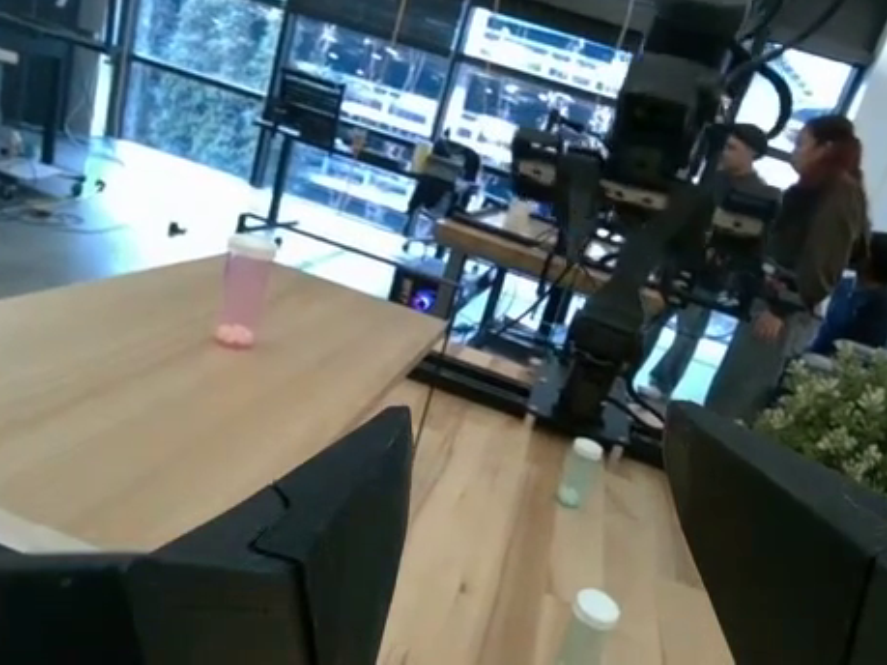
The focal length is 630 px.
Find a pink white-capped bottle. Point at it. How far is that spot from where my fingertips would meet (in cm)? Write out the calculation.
Where the fingertips would meet: pixel (538, 432), depth ~ 11.0 cm
Pink white-capped bottle: pixel (252, 248), depth ~ 33.7 cm
Ahead = object depth - fingertip depth = 33.7 - 11.0 = 22.7 cm
Right of the fingertips ~ -13.3 cm
Down from the fingertips ~ -5.9 cm
Total distance = sqrt(ahead**2 + right**2 + down**2) = sqrt(22.7**2 + (-13.3)**2 + (-5.9)**2) = 27.0 cm
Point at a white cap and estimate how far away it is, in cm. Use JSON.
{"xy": [596, 609], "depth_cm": 36.9}
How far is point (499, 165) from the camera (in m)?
4.110
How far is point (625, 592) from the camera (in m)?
0.498
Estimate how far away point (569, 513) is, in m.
0.588
